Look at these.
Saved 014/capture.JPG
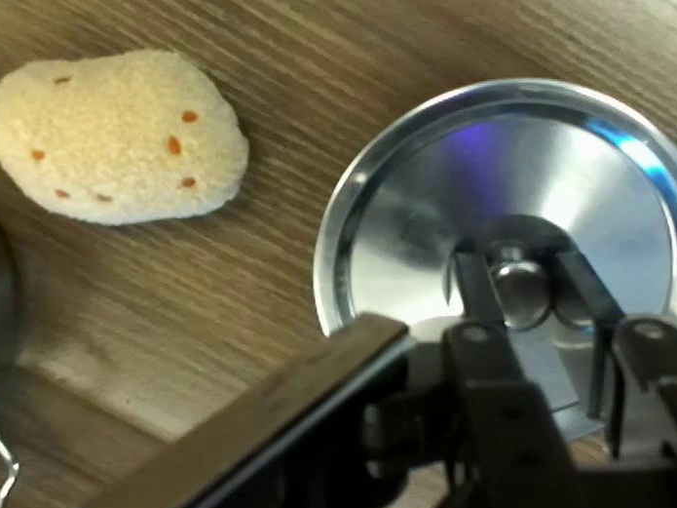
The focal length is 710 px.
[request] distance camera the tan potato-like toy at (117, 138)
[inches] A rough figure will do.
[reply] 6 in
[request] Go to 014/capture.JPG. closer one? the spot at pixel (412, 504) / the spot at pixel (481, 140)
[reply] the spot at pixel (412, 504)
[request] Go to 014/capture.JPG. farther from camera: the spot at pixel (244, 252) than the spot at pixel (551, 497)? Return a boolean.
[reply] true
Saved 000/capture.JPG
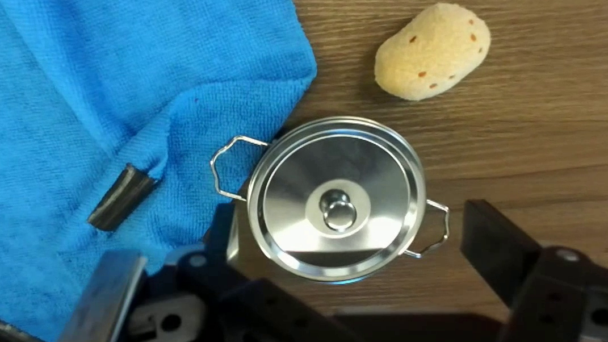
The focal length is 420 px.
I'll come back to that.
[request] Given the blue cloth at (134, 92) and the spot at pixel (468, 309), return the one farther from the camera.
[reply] the spot at pixel (468, 309)
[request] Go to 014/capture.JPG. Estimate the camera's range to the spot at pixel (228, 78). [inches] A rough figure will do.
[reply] 8 in
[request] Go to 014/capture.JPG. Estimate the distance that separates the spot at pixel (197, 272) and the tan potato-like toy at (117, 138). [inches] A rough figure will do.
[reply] 2 in
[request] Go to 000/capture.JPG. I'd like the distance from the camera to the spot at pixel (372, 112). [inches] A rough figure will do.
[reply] 10 in
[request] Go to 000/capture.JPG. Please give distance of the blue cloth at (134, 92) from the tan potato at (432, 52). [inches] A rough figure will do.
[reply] 6 in
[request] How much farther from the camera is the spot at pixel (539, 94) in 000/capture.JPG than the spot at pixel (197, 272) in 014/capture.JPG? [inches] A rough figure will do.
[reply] 2 in
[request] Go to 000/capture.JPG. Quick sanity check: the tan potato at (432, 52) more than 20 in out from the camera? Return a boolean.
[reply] false
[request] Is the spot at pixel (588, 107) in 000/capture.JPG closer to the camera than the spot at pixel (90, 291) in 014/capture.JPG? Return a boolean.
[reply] false
